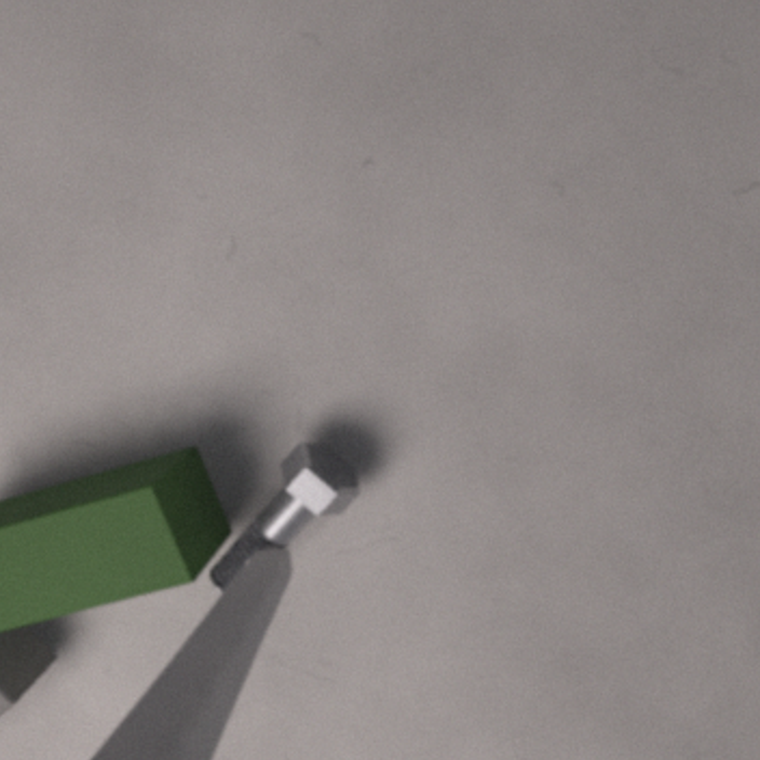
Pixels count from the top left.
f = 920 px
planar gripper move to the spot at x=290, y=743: 7.7 cm to the left; 13.3 cm down
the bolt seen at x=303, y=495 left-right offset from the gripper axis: 6.4 cm to the left
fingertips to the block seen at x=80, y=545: 16.7 cm
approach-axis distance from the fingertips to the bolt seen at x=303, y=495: 11.4 cm
